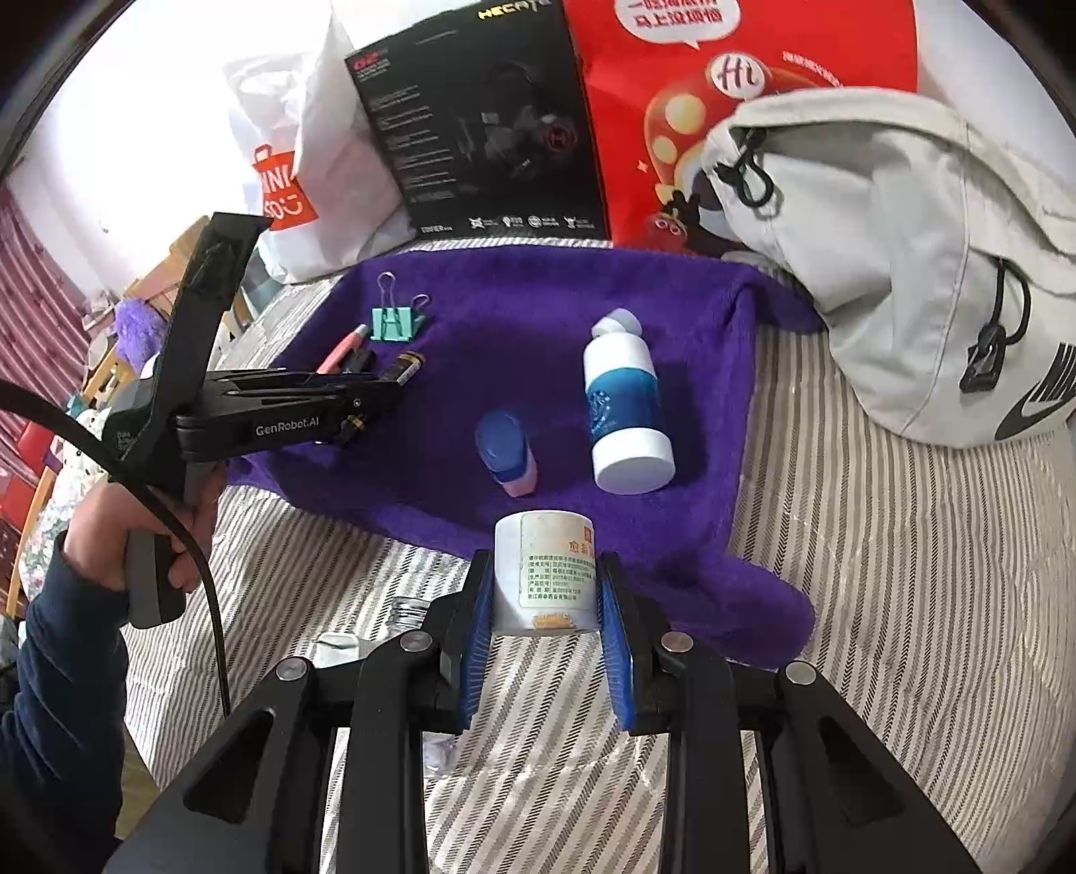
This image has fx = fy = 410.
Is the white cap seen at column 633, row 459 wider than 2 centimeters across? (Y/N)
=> Y
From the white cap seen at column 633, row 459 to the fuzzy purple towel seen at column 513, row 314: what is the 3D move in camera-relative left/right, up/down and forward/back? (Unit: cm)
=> 5.9 centimeters to the left, 10.3 centimeters up and 11.4 centimeters forward
